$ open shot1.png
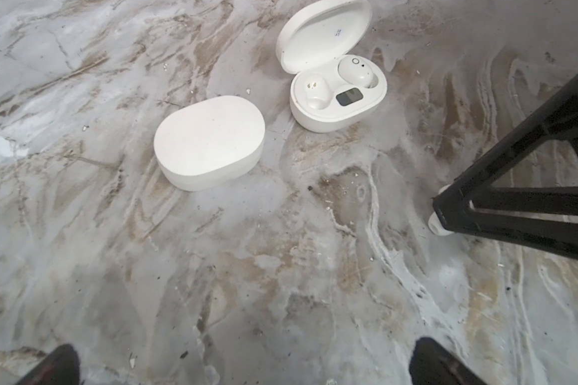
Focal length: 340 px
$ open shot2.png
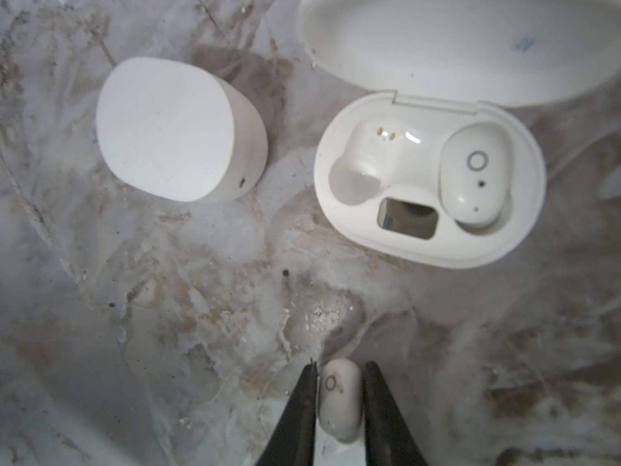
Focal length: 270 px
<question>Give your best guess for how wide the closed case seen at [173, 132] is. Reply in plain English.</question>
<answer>It's about 4.1 centimeters across.</answer>
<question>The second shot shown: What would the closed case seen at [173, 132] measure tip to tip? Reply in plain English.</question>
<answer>It measures roughly 6.1 centimeters.</answer>
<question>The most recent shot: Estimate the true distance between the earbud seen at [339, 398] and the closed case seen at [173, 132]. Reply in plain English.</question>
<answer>Estimated: 9.7 centimeters.</answer>
